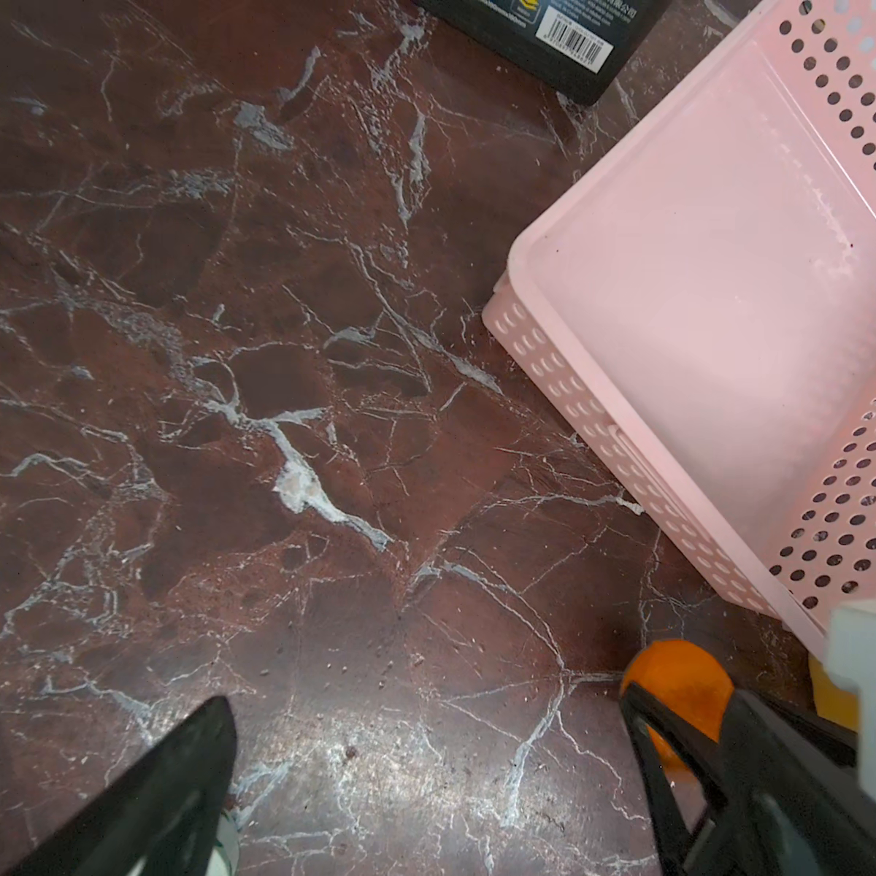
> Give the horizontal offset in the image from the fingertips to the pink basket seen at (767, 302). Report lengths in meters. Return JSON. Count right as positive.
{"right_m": 0.210}
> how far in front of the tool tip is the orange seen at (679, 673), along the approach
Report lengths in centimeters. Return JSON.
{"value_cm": 11.6}
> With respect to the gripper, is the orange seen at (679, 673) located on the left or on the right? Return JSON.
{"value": "right"}
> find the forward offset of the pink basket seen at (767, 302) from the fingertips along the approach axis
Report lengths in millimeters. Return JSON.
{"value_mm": 293}
